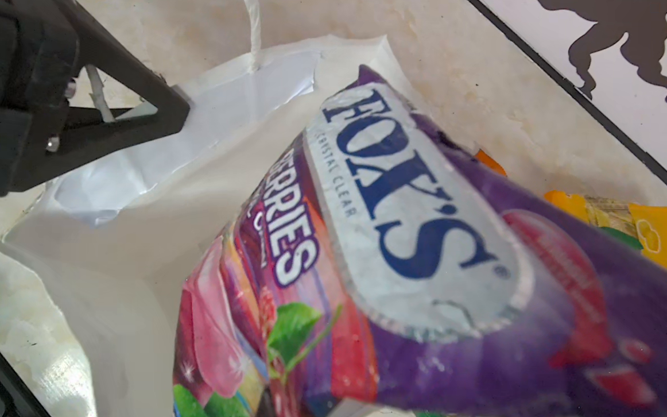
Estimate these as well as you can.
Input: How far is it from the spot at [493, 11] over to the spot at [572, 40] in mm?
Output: 114 millimetres.
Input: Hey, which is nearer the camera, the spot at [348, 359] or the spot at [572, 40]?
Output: The spot at [348, 359].
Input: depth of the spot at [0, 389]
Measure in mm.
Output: 335 millimetres.
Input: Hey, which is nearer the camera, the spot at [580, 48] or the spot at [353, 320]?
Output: The spot at [353, 320].
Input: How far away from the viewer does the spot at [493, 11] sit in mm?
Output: 614 millimetres.
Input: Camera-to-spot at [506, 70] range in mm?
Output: 571 millimetres.
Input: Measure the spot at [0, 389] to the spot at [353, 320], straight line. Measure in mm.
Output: 432 millimetres.
